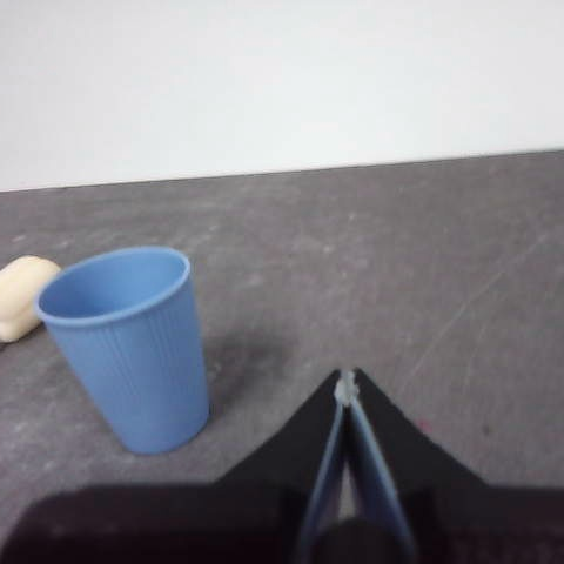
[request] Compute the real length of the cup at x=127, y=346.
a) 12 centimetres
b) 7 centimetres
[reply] a) 12 centimetres
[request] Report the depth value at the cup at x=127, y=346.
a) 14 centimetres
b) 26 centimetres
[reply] b) 26 centimetres
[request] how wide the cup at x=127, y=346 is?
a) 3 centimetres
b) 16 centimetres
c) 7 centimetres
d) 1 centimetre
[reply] c) 7 centimetres
